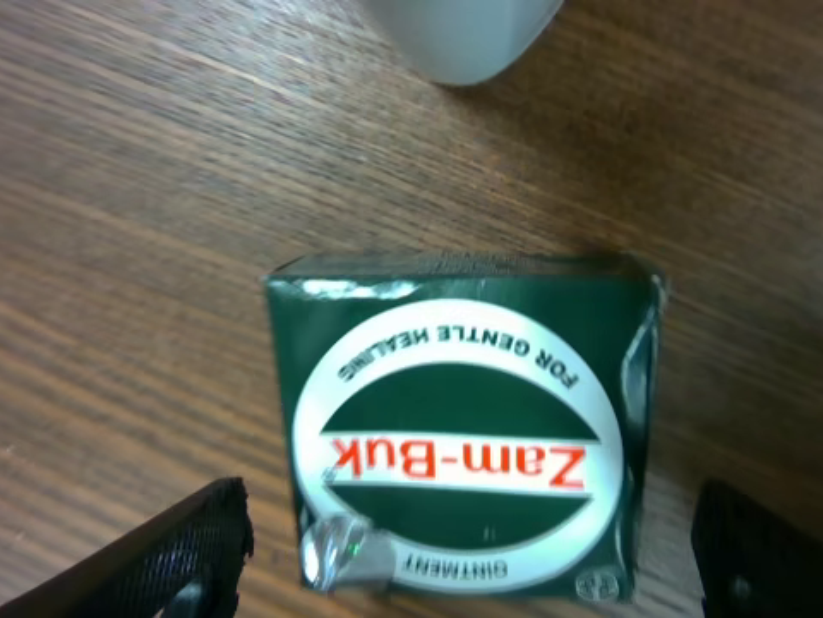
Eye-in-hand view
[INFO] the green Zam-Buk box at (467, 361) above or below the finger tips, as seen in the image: Above.
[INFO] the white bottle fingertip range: 85 millimeters.
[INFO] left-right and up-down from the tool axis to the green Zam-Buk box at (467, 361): Left 0 millimeters; up 26 millimeters.
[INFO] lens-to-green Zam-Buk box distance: 89 millimeters.
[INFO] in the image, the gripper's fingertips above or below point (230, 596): Above.
